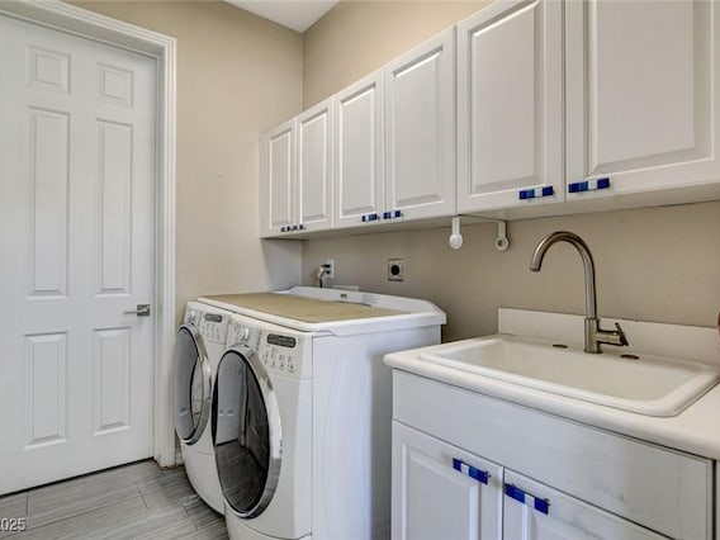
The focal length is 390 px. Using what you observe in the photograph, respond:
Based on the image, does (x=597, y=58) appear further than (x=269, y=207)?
No

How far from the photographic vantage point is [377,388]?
143 cm

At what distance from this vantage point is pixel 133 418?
2.29 metres

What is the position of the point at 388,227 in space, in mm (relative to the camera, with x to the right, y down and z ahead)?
(141, -210, 1925)

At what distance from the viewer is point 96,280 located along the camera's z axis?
220 centimetres

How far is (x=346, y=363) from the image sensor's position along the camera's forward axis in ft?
4.42

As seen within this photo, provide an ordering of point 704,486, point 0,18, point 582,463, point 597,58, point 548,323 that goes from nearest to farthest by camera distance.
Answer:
point 704,486 → point 582,463 → point 597,58 → point 548,323 → point 0,18

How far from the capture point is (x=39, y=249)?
2.04 metres

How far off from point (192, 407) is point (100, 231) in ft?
3.69

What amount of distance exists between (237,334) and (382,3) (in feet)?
6.40

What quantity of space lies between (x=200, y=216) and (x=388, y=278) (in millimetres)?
1249

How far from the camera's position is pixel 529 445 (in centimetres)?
87

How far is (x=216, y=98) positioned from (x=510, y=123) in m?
2.00

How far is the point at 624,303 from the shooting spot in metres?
1.26

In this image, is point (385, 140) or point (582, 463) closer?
point (582, 463)

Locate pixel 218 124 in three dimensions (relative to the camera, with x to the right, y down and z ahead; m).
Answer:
(-0.91, -0.94, 2.52)

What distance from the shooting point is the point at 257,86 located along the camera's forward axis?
268 centimetres

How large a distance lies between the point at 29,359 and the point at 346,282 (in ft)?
5.65

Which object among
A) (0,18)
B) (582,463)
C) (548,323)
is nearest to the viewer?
(582,463)

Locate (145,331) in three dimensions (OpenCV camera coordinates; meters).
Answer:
(-1.29, 0.37, 2.34)

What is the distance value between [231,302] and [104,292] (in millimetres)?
777

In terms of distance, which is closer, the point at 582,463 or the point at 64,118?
the point at 582,463

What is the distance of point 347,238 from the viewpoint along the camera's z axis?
2.45 m
